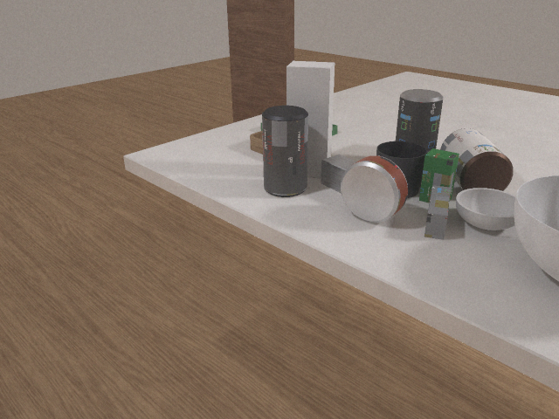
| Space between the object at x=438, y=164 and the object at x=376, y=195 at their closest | 0.069 metres |
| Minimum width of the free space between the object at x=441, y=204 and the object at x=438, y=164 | 0.007 metres |
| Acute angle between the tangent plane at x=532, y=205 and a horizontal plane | 71° |
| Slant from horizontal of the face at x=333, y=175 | 90° |
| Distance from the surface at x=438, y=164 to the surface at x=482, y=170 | 0.068 metres |
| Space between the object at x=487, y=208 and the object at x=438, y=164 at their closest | 0.019 metres |
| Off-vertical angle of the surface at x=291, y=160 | 0° |
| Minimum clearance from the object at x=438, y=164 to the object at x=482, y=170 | 0.006 metres |
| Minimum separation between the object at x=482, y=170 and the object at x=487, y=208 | 0.024 metres |
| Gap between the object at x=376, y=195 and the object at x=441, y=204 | 0.028 metres |
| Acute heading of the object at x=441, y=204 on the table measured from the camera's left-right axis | 71° |
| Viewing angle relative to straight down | 63° |
